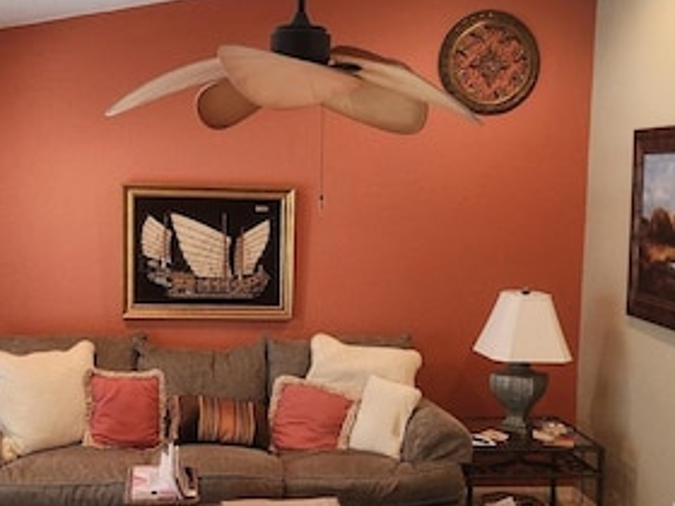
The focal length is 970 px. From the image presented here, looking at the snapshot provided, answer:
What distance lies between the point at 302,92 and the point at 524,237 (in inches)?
135

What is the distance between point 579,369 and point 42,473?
9.43 ft

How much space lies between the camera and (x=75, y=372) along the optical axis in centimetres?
448

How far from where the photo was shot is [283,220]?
505 cm

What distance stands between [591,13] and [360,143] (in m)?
1.37

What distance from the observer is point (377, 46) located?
504cm

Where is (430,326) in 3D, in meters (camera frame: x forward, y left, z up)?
(5.22, -0.49, -0.39)

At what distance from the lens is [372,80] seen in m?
2.09

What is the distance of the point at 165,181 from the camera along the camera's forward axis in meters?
4.99

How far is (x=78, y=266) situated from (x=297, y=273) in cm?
113

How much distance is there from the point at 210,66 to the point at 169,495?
1878 millimetres

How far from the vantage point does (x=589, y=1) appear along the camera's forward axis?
513 cm

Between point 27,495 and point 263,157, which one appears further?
point 263,157

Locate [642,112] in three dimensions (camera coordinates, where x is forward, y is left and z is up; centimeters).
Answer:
(456, -140, 65)

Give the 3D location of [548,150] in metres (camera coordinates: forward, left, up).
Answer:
(5.20, -1.11, 0.54)

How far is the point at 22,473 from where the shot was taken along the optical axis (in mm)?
3937

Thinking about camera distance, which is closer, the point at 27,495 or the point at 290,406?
the point at 27,495

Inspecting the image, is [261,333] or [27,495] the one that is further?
[261,333]

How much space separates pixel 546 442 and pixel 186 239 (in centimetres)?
204

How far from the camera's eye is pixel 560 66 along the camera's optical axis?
16.9 ft

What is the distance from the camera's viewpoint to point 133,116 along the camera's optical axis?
16.2 ft
